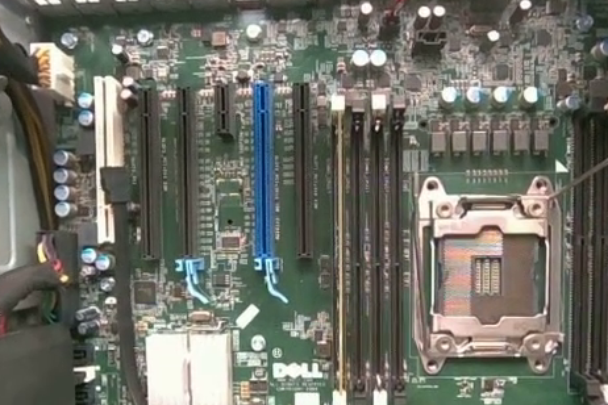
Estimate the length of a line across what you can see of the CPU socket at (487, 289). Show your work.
Physical size: about 8.4 cm
Opposite edges: (487, 196), (487, 357)
Apparent size = 357 - 196 = 161 px
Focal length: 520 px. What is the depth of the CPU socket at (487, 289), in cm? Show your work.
Depth = focal length * physical size / apparent size = 520 * 8.4 / 161 = 27.1 cm
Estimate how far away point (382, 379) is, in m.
0.27
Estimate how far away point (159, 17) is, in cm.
27.6
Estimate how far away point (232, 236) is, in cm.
28.0
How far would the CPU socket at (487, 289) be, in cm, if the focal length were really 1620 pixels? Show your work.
Depth = focal length * physical size / apparent size = 1620 * 8.4 / 161 = 84.5 cm
